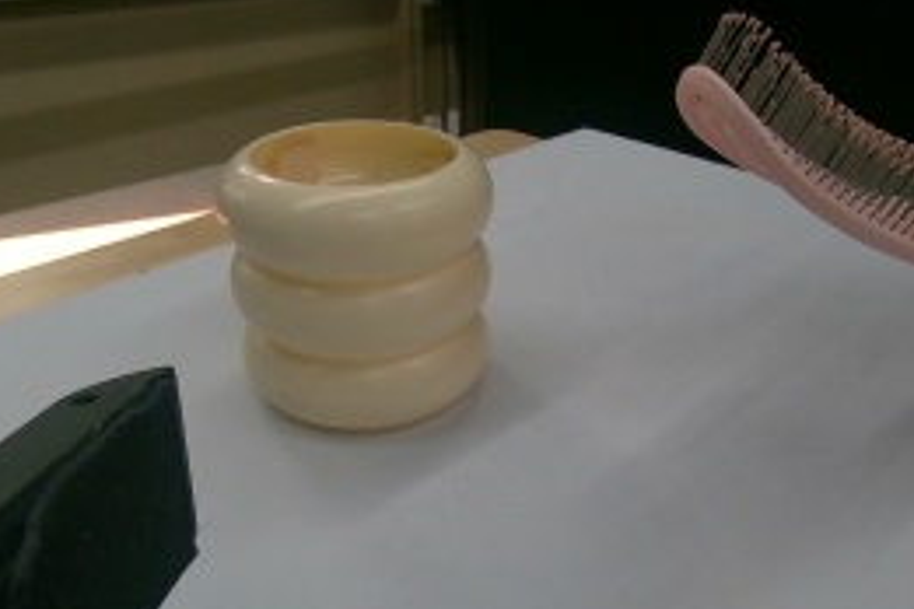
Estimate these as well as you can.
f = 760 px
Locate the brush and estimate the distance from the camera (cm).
835,155, 25.1 cm
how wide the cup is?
Roughly 9.7 cm.
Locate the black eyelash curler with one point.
No black eyelash curler in view, so I can't say.
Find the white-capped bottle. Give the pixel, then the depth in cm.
I can't answer that: there isn't a white-capped bottle in the photo.
